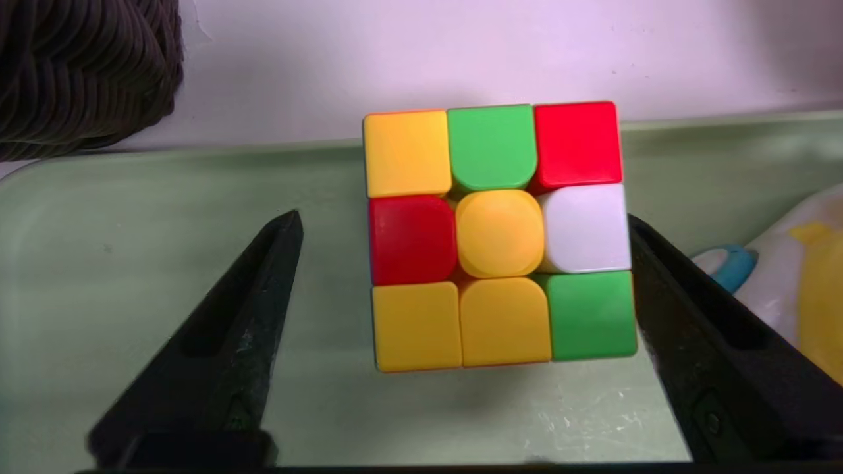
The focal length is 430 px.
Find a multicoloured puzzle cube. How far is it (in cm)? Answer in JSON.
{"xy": [497, 237], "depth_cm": 9.1}
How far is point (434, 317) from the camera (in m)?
0.09
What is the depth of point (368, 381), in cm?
14.4
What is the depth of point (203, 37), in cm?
15.5
